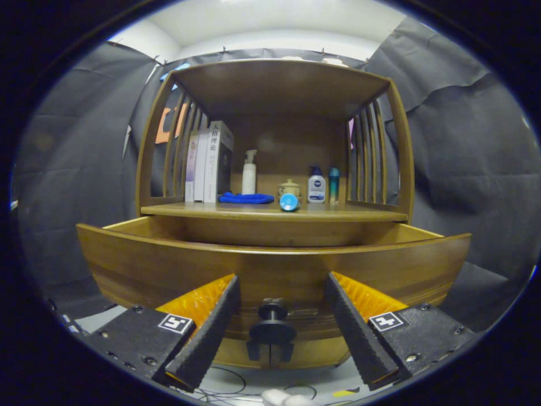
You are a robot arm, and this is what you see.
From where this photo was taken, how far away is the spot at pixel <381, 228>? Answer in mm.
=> Roughly 336 mm from the viewpoint.
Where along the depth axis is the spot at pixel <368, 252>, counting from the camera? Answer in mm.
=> I'd say 136 mm.
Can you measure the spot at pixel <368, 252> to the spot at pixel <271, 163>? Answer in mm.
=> It's about 557 mm.
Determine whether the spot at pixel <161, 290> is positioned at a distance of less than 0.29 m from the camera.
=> yes
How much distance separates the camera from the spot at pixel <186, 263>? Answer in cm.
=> Somewhere near 14.0 cm.
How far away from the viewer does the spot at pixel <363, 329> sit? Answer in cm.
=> I'd estimate 5.8 cm.
